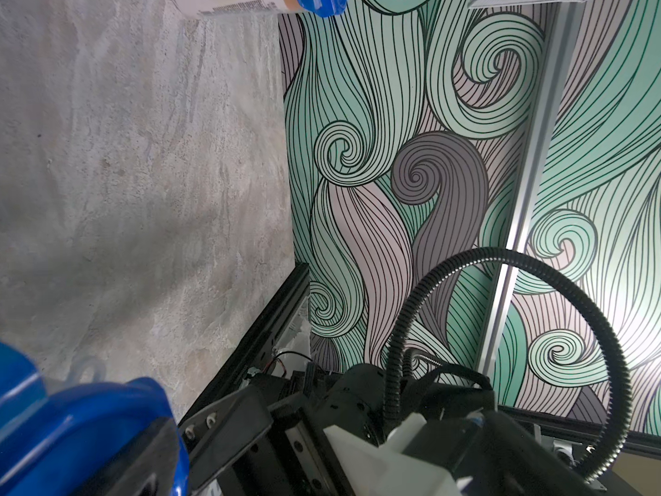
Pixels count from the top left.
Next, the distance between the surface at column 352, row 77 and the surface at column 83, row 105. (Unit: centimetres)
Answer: 43.1 cm.
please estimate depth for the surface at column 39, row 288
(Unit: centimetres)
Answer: 18.7 cm.
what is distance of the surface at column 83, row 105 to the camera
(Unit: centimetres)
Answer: 20.2 cm.
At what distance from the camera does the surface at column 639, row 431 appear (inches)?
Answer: 26.1 in.
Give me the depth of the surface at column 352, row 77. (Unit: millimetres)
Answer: 535 mm.
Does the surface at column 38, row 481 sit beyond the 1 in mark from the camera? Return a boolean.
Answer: True
